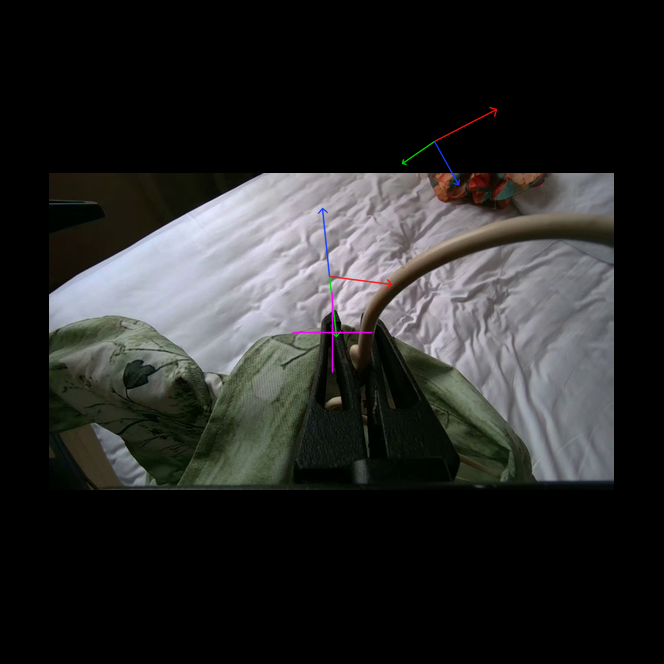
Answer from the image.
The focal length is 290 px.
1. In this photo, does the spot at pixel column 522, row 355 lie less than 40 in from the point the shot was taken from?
Yes
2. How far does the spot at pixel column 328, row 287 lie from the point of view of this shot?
24.6 in
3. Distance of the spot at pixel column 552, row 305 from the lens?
24.3 in
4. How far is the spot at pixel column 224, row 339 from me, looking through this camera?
21.9 in
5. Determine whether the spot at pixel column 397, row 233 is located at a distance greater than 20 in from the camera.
Yes
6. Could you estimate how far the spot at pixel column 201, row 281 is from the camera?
24.0 in
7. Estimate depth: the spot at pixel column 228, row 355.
21.4 in
